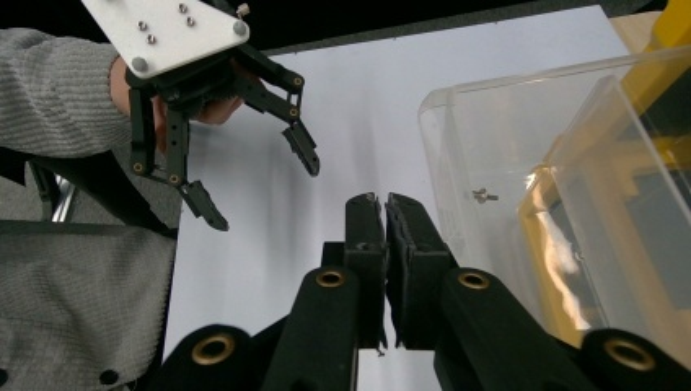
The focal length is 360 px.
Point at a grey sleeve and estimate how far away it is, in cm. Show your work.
Pixel: (64, 121)
Edges: (65, 38), (65, 155)
Apparent span = 155 - 38 = 117 px
True span ≈ 10.8 cm
Depth = focal length · true span / apparent span = 360 · 10.8 / 117 = 33.2 cm
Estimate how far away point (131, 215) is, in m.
0.533
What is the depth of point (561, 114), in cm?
17.2
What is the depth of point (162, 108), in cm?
24.1
